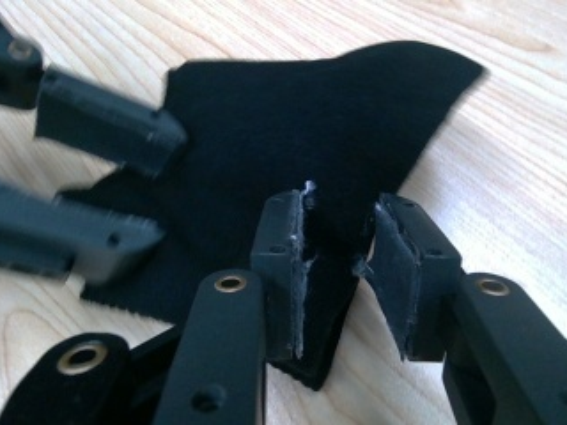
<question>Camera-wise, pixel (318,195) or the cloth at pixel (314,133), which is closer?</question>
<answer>Pixel (318,195).</answer>
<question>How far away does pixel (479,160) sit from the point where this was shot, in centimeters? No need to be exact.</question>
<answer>Approx. 14 cm.</answer>
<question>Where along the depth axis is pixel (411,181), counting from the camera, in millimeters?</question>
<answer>Approx. 136 mm.</answer>
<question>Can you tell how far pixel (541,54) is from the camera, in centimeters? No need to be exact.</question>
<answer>Approx. 15 cm.</answer>
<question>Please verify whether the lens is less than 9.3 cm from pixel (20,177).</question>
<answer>No.</answer>
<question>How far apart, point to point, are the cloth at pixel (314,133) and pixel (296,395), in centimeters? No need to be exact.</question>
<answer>Approx. 8 cm.</answer>
